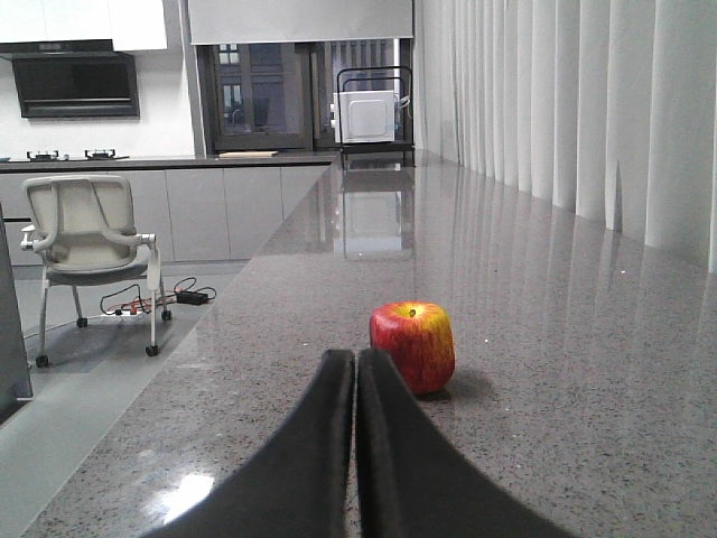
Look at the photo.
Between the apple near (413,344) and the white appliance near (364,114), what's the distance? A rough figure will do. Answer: roughly 258 cm
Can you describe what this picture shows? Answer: A dark gripper points toward a red and yellow apple on a long, shiny speckled countertop, with a light-coloured wheeled chair, cabinets and white curtains around it.
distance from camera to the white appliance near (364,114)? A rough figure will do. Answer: Somewhere near 287 cm.
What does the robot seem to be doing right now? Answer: Reaching for an apple
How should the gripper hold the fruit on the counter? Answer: Gently, around its sides
